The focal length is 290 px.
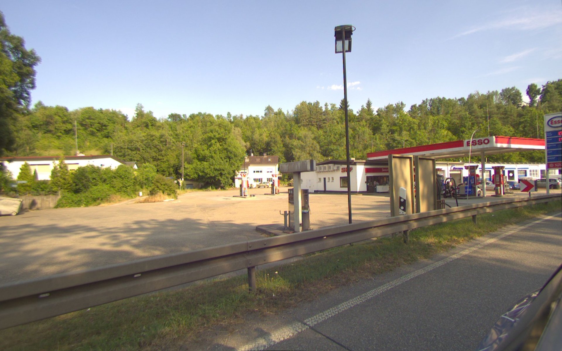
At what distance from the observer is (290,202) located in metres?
10.4

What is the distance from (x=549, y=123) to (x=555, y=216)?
19.5 metres

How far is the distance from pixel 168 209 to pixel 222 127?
50.8 metres

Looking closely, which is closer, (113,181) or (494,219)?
(494,219)

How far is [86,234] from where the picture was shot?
37.5 ft

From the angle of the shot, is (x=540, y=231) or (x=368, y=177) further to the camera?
(x=368, y=177)

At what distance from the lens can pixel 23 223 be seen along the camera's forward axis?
599 inches

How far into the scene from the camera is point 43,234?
11.5 m

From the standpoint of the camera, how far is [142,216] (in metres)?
17.3

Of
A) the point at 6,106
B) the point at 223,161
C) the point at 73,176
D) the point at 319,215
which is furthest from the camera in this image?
the point at 223,161

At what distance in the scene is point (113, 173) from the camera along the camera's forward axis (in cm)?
4295

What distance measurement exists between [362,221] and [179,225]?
8.29 meters

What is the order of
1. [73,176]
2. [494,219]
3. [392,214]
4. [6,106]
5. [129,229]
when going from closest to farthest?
[392,214] < [494,219] < [129,229] < [6,106] < [73,176]

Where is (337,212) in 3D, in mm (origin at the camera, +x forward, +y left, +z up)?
(16943, -3538, -2274)

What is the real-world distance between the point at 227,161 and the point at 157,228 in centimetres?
5660

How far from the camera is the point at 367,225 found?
12.0 metres

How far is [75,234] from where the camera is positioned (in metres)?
11.4

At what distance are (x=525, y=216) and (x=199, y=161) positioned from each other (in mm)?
65740

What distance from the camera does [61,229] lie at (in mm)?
12640

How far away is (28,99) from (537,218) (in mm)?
34754

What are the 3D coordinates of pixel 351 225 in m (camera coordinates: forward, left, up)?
(12.12, -3.10, -2.13)

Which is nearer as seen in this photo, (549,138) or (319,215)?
(319,215)

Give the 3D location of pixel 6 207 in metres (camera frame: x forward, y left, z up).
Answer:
(21.44, 19.95, -2.53)
